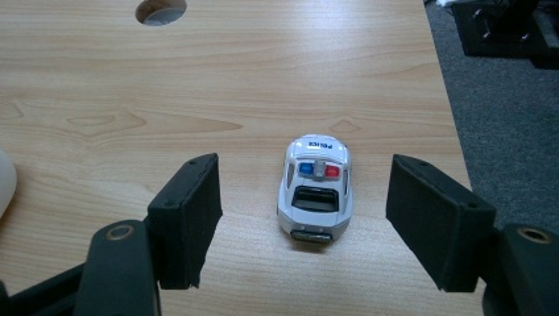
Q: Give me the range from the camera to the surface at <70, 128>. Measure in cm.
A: 21.2cm
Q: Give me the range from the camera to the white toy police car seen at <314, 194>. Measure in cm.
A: 14.9cm
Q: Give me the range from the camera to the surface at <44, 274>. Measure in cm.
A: 16.3cm
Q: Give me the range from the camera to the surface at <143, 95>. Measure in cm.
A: 22.5cm
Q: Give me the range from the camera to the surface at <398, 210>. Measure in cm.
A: 9.6cm
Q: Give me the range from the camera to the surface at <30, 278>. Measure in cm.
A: 16.2cm
